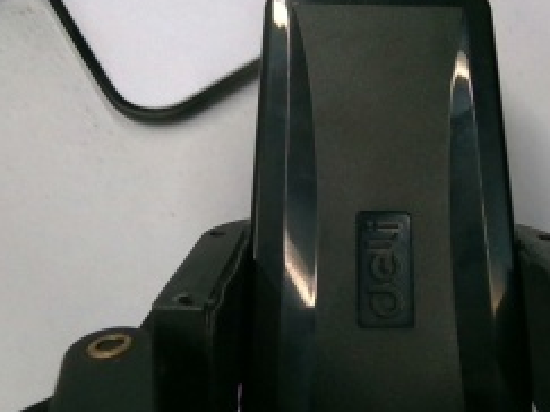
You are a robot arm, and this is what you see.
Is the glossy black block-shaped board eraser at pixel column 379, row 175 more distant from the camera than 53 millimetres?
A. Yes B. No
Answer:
A.
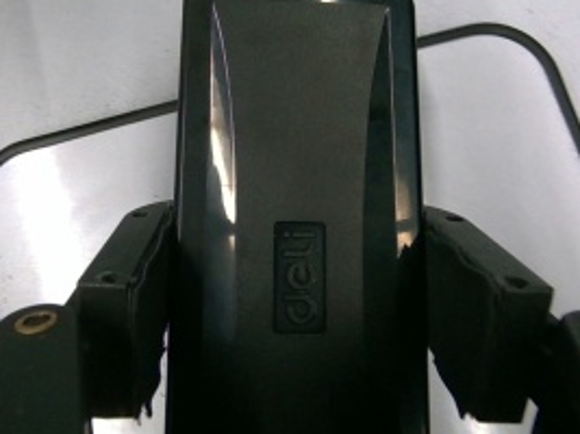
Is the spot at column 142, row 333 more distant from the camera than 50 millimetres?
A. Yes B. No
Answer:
A.
